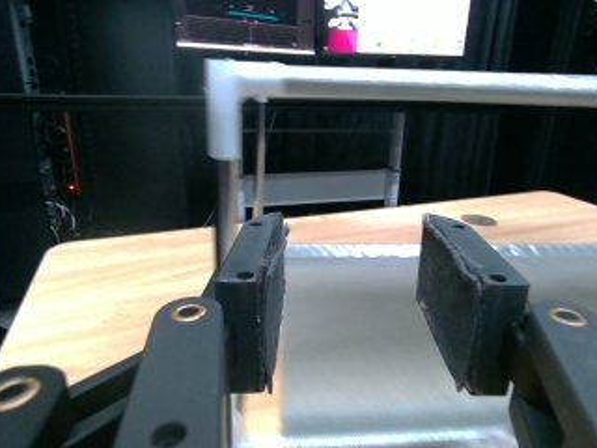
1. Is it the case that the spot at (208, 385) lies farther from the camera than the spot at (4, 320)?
no
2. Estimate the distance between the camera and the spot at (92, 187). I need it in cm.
About 176.7cm from the camera.
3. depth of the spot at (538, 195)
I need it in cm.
The depth is 71.2cm.
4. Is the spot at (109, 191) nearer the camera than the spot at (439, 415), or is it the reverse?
Closer: the spot at (439, 415)
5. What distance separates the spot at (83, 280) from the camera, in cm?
Approximately 39.5cm.
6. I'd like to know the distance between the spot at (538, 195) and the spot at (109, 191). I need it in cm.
Somewhere around 159.2cm.
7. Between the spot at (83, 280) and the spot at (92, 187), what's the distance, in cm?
Estimated: 154.3cm.
